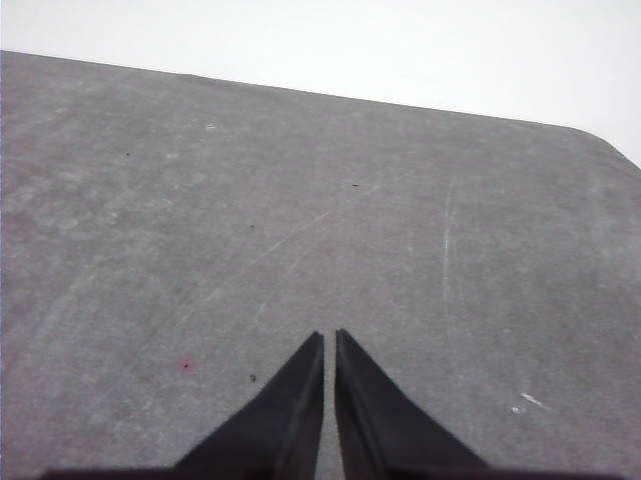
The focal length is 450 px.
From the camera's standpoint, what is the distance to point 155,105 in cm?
56.3

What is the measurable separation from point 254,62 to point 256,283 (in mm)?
466

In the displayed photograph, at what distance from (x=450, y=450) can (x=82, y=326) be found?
9.84 inches

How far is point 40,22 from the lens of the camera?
653mm

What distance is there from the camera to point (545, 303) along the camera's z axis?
33.3 centimetres

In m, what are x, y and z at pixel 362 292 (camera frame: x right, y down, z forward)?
(0.023, 0.038, 0.317)

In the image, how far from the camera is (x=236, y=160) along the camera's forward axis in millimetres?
465

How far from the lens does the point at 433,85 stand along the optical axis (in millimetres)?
676

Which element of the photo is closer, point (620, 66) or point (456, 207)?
point (456, 207)

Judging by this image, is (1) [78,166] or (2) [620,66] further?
(2) [620,66]

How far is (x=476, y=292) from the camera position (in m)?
0.333

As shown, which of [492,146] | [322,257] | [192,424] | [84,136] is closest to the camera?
[192,424]

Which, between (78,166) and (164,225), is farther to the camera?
(78,166)

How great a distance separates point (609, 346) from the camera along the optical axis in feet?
0.996

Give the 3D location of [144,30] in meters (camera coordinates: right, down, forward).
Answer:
(-0.264, -0.299, 0.653)

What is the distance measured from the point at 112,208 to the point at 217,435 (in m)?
0.333

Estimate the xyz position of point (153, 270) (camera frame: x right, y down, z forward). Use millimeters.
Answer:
(-119, 22, 309)

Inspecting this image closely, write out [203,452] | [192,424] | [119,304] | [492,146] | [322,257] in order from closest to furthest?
1. [203,452]
2. [192,424]
3. [119,304]
4. [322,257]
5. [492,146]

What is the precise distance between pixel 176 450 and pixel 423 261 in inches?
8.76

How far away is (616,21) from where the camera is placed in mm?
613

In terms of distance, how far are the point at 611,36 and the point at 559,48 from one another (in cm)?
6.9

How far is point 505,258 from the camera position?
0.377 metres

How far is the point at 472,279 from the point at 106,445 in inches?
10.27
